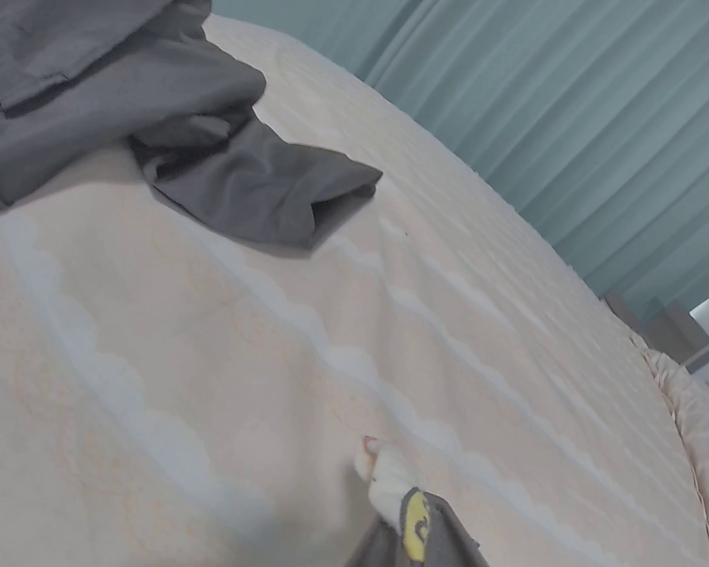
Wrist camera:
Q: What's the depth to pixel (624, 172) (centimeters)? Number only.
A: 91.7
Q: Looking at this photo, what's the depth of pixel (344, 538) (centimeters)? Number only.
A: 8.2
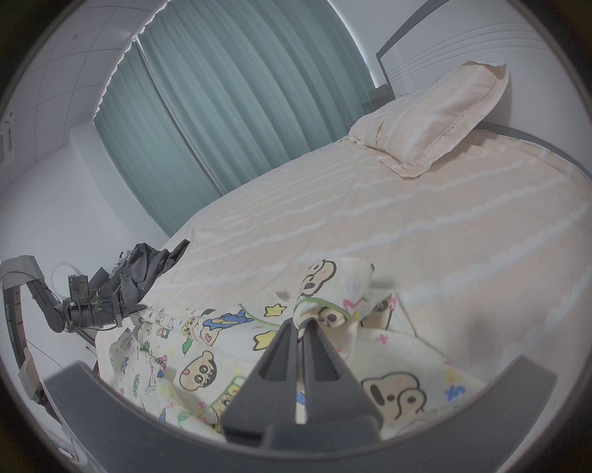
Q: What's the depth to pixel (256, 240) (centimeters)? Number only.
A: 31.9
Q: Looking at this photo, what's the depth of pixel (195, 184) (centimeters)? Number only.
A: 159.2
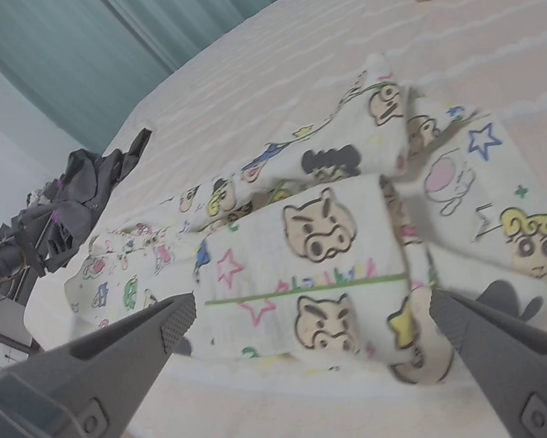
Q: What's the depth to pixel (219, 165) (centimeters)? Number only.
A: 34.0
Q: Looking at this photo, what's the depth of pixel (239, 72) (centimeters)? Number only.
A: 52.5
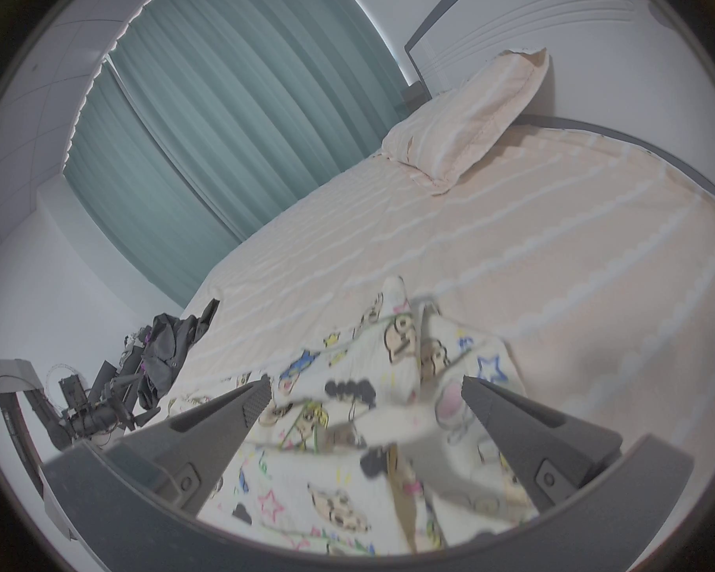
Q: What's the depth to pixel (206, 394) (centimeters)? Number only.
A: 30.4
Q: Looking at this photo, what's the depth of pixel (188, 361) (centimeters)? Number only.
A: 49.0
